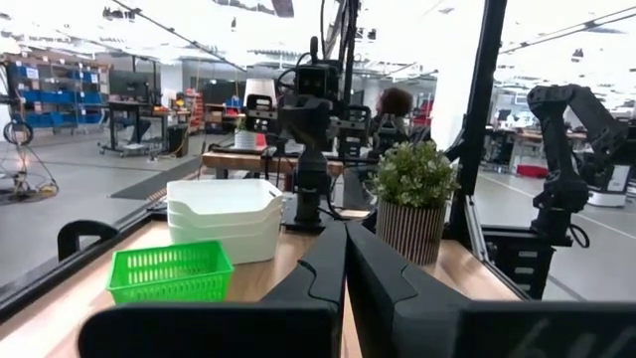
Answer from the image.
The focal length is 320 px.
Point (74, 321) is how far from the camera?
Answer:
0.4 m
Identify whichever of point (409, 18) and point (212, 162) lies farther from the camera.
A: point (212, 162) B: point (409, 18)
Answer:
B: point (409, 18)
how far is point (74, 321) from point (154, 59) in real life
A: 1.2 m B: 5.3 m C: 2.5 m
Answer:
B: 5.3 m
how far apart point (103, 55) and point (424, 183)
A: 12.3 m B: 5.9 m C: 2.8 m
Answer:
B: 5.9 m
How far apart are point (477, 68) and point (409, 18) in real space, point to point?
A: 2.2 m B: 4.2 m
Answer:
B: 4.2 m
